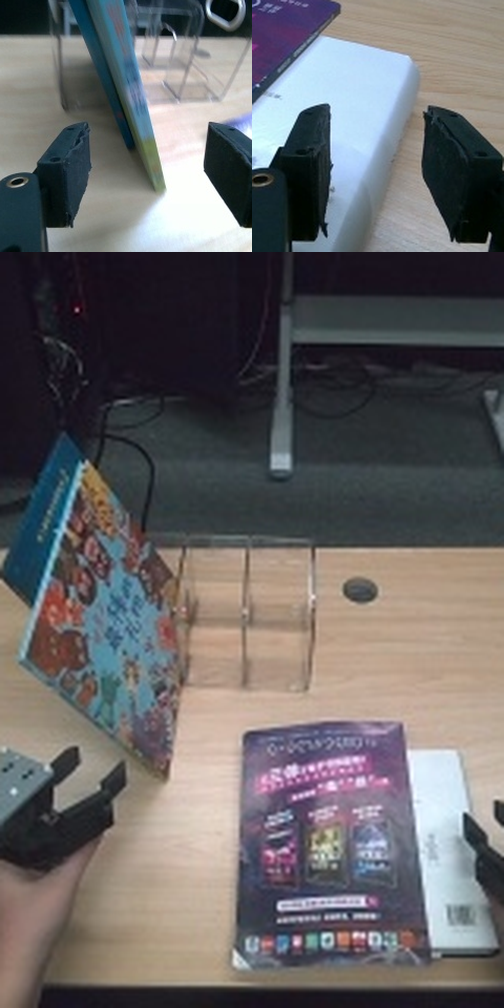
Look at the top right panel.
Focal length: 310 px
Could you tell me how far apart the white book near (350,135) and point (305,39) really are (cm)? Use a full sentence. The white book near (350,135) and point (305,39) are 7.2 cm apart.
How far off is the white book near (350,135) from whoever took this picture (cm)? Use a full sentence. Along the camera's viewing axis, the white book near (350,135) is 13.6 cm out.
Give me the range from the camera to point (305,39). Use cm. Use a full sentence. Point (305,39) lies at roughly 17.3 cm from the camera.
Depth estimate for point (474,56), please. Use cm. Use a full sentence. The z-distance from the camera to point (474,56) is 26.4 cm.
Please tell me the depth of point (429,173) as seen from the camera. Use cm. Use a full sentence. Point (429,173) sits 9.9 cm from the camera.
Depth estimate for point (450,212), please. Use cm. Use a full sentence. Along the camera's viewing axis, point (450,212) is 8.5 cm out.
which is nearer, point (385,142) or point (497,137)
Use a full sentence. Checking point (385,142) against point (497,137), the one with less depth is point (385,142).
